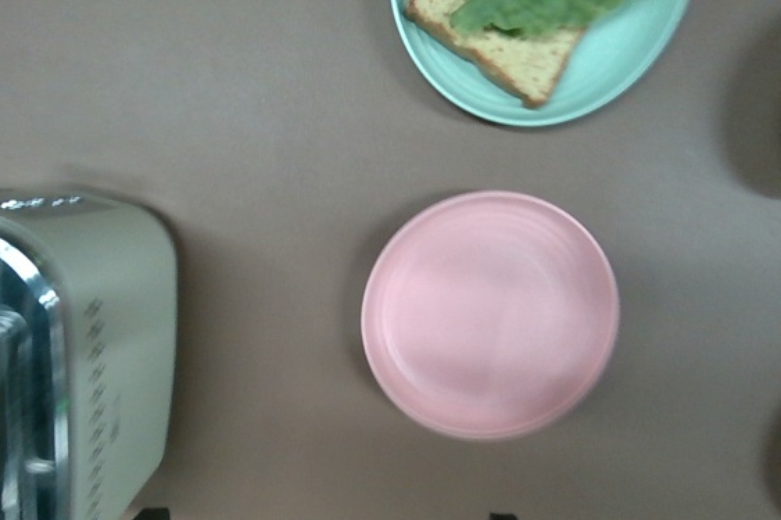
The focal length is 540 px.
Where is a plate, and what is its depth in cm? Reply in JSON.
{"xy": [490, 301], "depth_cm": 43.1}
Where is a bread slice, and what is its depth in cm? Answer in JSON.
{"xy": [527, 65], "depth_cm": 36.5}
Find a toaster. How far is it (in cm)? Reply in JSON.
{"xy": [46, 290], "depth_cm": 26.8}
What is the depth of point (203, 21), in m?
0.383
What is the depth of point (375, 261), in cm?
43.1
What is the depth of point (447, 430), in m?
0.453
